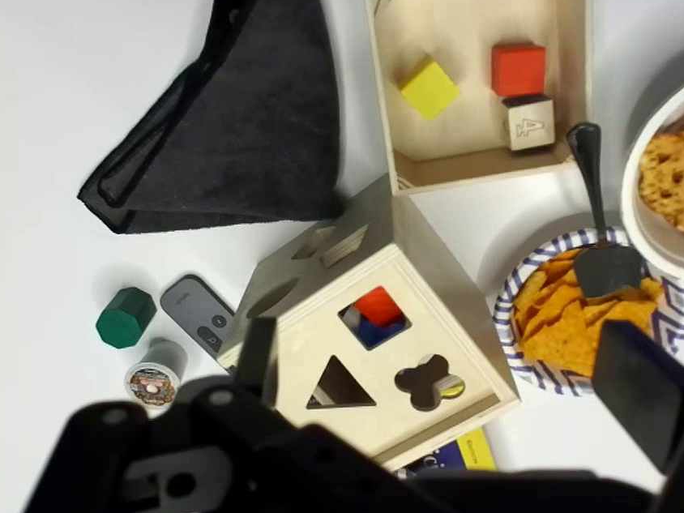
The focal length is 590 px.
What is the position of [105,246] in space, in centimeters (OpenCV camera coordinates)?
(-20.4, -0.8, 50.6)

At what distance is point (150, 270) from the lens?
0.514 metres

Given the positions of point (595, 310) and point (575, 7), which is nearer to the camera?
point (575, 7)

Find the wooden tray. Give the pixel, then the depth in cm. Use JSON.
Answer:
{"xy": [446, 17], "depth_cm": 41.7}

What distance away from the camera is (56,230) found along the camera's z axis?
50.2 cm

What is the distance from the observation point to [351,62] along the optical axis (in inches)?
17.14

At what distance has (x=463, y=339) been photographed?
37.0 centimetres

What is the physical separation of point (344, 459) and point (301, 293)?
0.926 feet

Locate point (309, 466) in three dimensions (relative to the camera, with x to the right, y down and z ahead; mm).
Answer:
(-5, 31, 88)

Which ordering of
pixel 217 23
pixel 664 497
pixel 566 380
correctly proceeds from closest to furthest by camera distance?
1. pixel 664 497
2. pixel 217 23
3. pixel 566 380

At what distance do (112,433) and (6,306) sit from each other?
0.514 m

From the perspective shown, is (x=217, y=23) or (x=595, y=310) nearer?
(x=217, y=23)

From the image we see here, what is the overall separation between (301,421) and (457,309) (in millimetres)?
133

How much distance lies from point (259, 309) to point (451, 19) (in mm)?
239

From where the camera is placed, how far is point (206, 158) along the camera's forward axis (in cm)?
45.6

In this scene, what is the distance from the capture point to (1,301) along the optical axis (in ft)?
1.756

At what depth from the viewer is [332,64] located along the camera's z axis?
0.421 m

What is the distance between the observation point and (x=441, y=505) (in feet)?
0.258
